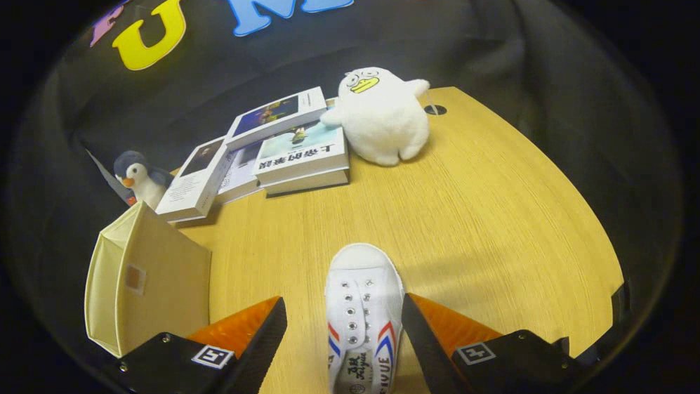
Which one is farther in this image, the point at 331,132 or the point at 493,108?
the point at 493,108

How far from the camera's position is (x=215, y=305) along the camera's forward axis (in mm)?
288

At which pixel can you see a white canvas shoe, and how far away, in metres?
[362, 322], 0.197 metres

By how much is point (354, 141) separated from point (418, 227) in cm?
20.3

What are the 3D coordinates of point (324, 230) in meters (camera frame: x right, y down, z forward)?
(-0.040, 0.059, 0.346)

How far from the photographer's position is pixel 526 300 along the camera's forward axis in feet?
0.624

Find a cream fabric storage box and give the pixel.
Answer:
(140,286)

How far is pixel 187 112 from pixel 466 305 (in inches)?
37.63

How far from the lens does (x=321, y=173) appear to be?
383 millimetres

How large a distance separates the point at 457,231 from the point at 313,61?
0.673 m

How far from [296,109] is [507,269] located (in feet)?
1.662

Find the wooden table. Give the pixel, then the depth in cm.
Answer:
(484,230), 27.6 cm

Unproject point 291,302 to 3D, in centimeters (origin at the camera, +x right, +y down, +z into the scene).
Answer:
(-7.8, 16.2, 27.4)

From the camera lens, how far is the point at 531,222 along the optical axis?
260mm

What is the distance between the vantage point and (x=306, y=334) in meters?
0.238

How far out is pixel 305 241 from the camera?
1.116 feet

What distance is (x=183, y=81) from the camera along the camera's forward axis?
52.4 cm

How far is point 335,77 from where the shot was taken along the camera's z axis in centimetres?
65.6

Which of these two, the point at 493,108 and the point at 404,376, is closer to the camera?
the point at 404,376

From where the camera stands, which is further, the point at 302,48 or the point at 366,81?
the point at 302,48
